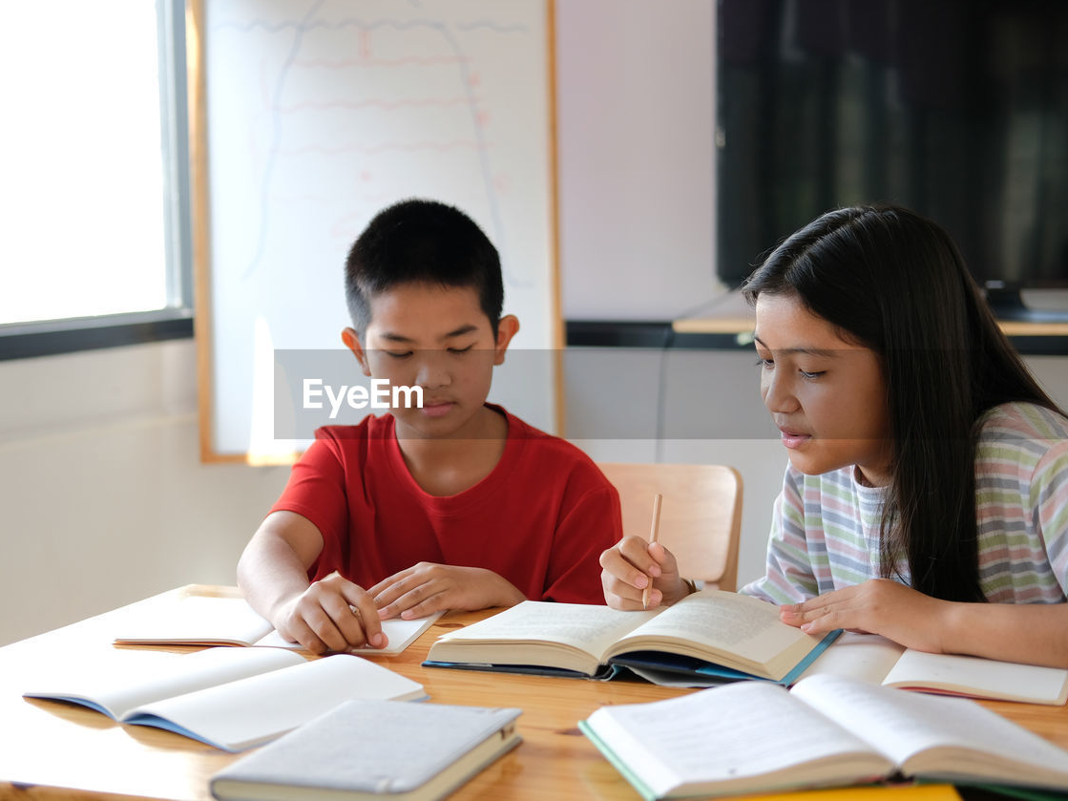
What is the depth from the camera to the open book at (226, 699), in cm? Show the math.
Edges: (24, 694), (426, 694)
Actual size across the view ≈ 33.0 cm
Size in pixels = 426 − 24 = 402 px
Focal length ≈ 1170 px
Distance = focal length × actual size / size in pixels = 1170 × 33.0 / 402 = 96.0 cm
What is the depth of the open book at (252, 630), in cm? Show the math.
Edges: (125, 619), (427, 630)
Actual size across the view ≈ 31.3 cm
Size in pixels = √((427 − 125)² + (630 − 619)²) = 302 px
Distance = focal length × actual size / size in pixels = 1170 × 31.3 / 302 = 121.3 cm
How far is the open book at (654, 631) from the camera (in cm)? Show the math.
Edges: (441, 636), (824, 647)
Actual size across the view ≈ 34.4 cm
Size in pixels = √((824 − 441)² + (647 − 636)²) = 383 px
Distance = focal length × actual size / size in pixels = 1170 × 34.4 / 383 = 105.1 cm
